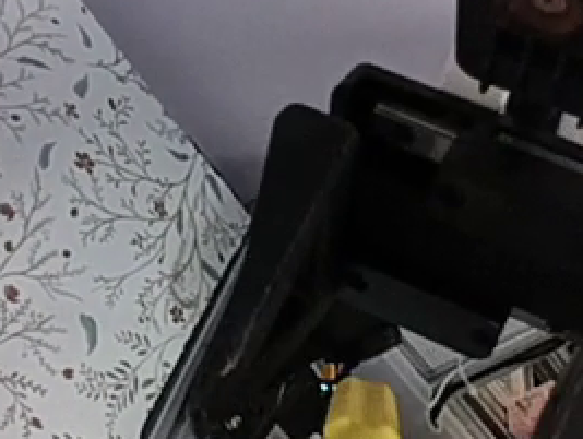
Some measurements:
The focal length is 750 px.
Q1. Depth comparison between the spot at pixel (468, 29) and the spot at pixel (546, 140): which is farther?
A1. the spot at pixel (546, 140)

Q2. I'd like the distance from the camera to the spot at pixel (217, 125).
A2. 71.8 centimeters

Q3. closest to cam between the spot at pixel (328, 153) and the spot at pixel (201, 226)?
A3. the spot at pixel (328, 153)

